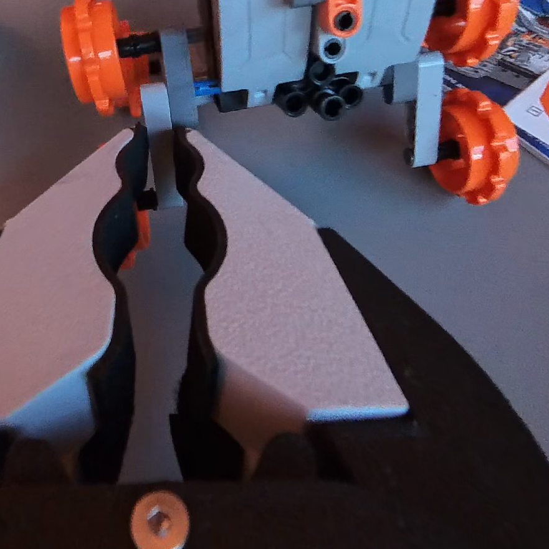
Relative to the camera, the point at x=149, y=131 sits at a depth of 0.13 meters.
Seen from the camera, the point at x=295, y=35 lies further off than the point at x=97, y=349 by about 0.05 meters.
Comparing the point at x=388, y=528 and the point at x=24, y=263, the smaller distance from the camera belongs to the point at x=388, y=528.
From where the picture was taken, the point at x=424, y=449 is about 0.07 meters away.
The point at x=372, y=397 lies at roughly 0.07 meters from the camera.
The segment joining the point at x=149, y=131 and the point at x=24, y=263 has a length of 0.06 meters.
